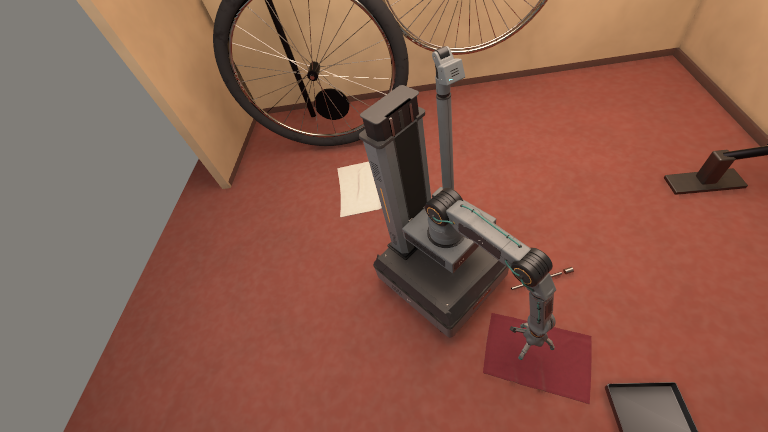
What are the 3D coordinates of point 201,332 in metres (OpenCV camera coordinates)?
(-1.029, 0.657, 2.018)

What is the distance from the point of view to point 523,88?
2878 millimetres

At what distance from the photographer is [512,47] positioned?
9.137 feet

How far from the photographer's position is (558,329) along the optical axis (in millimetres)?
1690

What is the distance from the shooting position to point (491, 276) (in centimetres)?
169.9

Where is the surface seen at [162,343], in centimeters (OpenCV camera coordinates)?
(-124.9, 71.9, 201.8)

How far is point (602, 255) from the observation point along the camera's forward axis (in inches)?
74.27

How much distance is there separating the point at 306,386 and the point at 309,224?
1.010 m

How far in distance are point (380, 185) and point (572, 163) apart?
152.6 centimetres

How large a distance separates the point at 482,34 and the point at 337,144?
138.0 cm

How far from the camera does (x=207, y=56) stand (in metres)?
2.611

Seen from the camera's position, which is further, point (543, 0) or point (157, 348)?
point (543, 0)

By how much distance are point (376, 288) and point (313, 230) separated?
0.623m

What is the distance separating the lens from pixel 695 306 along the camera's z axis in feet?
5.427

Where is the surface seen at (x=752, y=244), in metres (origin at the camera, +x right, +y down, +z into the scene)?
(1.838, 0.142, 1.785)

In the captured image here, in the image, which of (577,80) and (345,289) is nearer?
(345,289)

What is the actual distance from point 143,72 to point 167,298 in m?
1.329

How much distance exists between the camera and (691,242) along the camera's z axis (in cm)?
184.6

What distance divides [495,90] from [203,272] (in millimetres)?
2567

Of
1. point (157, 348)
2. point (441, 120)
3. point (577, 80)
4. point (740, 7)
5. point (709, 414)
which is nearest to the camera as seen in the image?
point (441, 120)

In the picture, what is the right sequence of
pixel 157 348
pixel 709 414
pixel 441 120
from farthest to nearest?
pixel 157 348
pixel 709 414
pixel 441 120

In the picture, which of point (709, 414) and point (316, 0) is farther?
point (316, 0)

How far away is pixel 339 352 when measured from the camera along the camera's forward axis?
1811mm
